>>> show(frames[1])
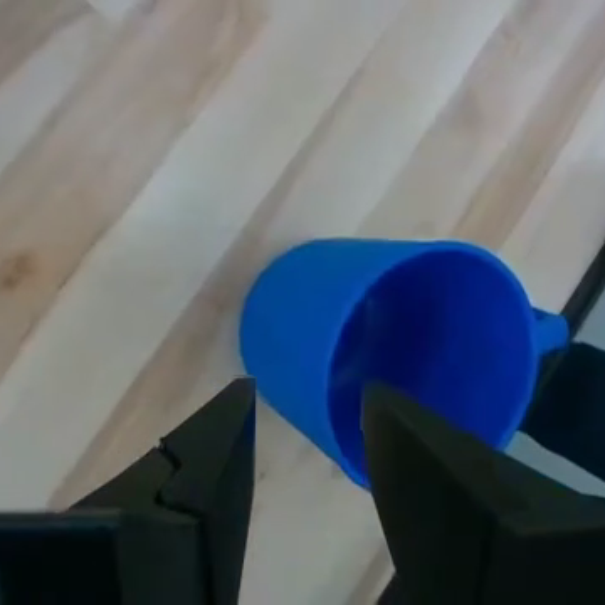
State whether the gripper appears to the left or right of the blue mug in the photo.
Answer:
Left.
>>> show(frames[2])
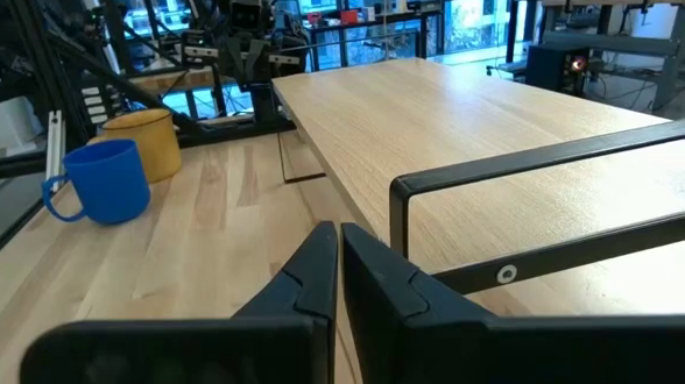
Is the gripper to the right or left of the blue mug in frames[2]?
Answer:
Right.
